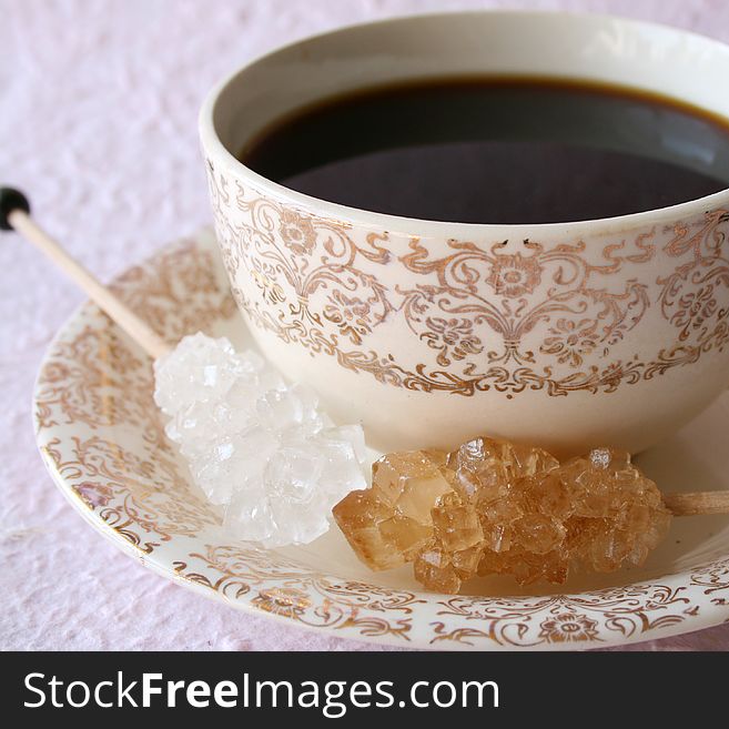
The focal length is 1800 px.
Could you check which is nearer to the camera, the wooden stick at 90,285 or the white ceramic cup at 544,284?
white ceramic cup

